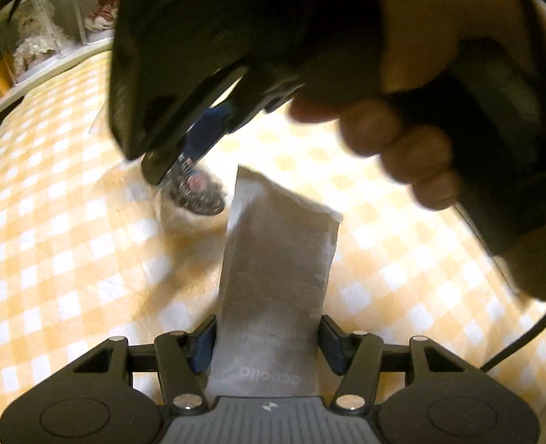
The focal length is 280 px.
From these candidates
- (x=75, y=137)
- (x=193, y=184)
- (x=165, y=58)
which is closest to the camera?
(x=165, y=58)

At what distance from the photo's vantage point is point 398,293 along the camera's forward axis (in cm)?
18.3

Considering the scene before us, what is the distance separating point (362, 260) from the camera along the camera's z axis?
0.199 meters

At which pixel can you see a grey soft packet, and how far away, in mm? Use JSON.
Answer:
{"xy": [277, 268], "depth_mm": 127}

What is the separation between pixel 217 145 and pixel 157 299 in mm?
153

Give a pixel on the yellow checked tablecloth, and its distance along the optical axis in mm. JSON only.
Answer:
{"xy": [48, 216], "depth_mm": 189}

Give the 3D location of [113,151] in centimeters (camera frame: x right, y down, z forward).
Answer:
(-15.8, -7.5, 23.7)

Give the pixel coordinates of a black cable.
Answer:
(521, 342)

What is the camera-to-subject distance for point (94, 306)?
0.516 feet

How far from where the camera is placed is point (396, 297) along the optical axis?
0.596 ft

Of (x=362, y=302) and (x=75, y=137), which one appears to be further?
(x=75, y=137)

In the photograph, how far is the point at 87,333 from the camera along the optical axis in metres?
0.146

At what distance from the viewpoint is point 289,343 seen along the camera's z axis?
114 millimetres

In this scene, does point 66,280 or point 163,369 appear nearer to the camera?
point 163,369

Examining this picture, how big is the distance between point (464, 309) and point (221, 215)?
0.688ft

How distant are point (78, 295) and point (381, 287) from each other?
224 mm

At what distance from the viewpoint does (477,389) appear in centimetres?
4.8

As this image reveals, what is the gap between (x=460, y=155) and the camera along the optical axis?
7.1 centimetres

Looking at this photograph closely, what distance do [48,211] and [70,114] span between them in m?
0.173

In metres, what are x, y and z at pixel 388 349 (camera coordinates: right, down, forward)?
(0.043, 0.045, 0.086)
